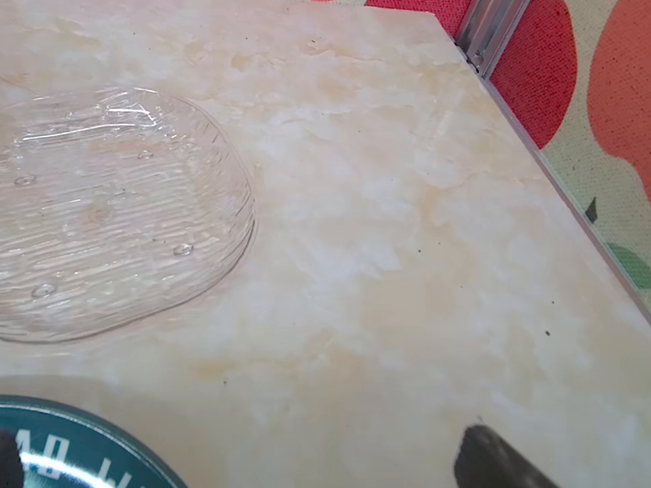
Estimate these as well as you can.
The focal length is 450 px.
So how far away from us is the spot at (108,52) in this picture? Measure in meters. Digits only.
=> 0.289
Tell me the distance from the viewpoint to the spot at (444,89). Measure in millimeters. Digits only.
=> 358
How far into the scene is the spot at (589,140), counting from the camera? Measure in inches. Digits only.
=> 15.0
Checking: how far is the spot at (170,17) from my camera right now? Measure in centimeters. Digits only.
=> 33.6
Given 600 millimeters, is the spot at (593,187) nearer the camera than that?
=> yes
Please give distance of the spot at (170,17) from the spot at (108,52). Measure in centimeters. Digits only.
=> 7.1
